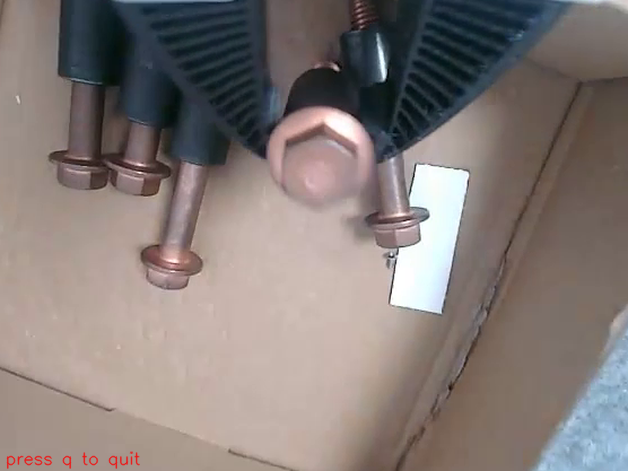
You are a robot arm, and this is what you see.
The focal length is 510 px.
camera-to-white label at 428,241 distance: 166 millimetres
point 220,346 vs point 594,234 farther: Point 220,346
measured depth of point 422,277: 169 millimetres
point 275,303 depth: 180 millimetres
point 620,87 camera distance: 132 millimetres
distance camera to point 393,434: 190 millimetres
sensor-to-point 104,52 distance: 151 millimetres
